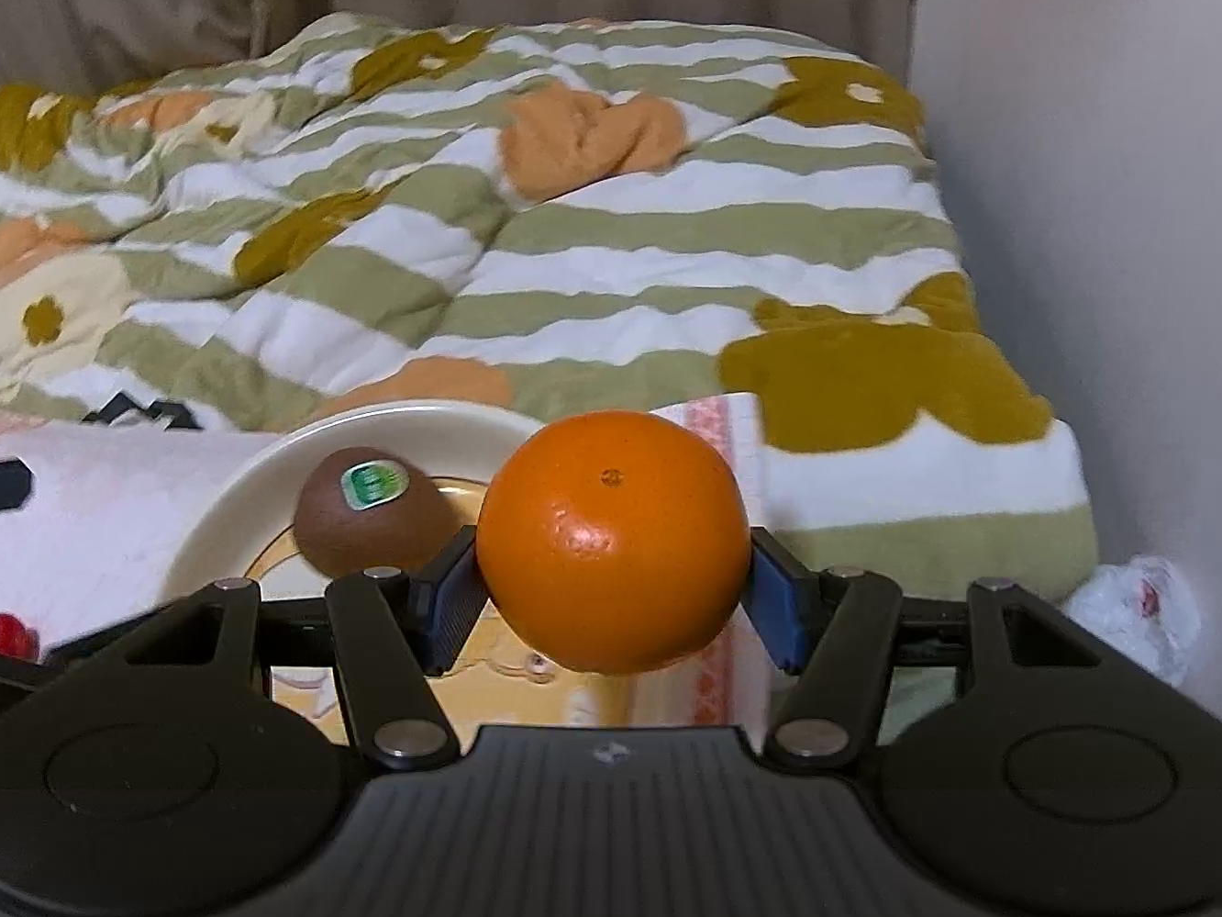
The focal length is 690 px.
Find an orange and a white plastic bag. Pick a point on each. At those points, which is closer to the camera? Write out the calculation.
Orange: pixel (611, 527), depth ~ 11.1 cm
White plastic bag: pixel (1137, 606), depth ~ 43.8 cm
Comparison: 11.1 < 43.8
Closer: orange
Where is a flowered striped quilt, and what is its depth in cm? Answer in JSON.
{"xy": [550, 220], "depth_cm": 71.0}
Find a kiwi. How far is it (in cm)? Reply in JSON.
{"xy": [367, 510], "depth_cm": 22.1}
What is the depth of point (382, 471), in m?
0.231
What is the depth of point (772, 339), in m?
0.479
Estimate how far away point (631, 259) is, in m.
0.654
